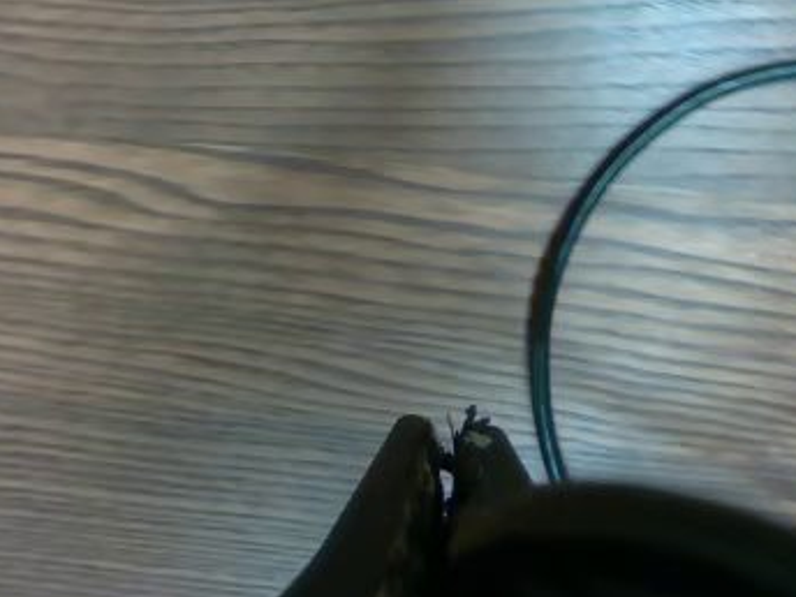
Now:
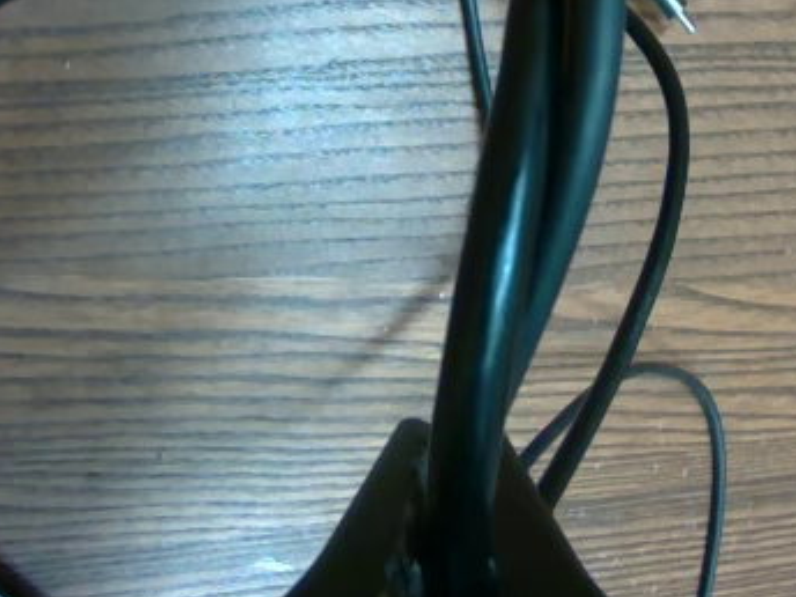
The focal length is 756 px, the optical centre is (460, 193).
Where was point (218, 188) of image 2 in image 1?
[583, 87]
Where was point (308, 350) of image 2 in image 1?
[665, 267]
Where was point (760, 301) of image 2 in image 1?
out of view
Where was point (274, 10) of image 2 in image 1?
out of view
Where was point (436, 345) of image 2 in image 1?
out of view
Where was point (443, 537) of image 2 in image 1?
on the gripper
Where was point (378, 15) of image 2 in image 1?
out of view
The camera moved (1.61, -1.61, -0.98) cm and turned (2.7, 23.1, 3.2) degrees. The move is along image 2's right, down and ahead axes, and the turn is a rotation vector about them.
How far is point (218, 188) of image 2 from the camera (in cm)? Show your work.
Same point in image 1: (583, 87)
Lens distortion: small
Without the rotation = (583, 87) rotated by (-2.7, -23.1, -3.2) degrees = (268, 124)
Disparity in y = 124 - 188 = -64 px
Pixels from centre = 124 - 193 = -69 px
Depth = (focal length * move down - pixels from centre * move ahead) / disparity = (756 * (-1.61) - (-69) * (-0.98)) / (-64) = (-1217.16 - 67.62) / (-64) = -1284.78 / (-64) = 20.1 cm
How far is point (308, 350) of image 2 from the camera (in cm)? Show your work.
Same point in image 1: (665, 267)
Lens distortion: small
Without the rotation = (665, 267) rotated by (-2.7, -23.1, -3.2) degrees = (360, 298)
Disparity in x = 360 - 308 = 52 px
Pixels from centre = 360 - 460 = -100 px
Depth = (focal length * move right - pixels from centre * move ahead) / disparity = (756 * 1.61 - (-100) * (-0.98)) / 52 = (1217.16 - 98) / 52 = 1119.16 / 52 = 21.5 cm
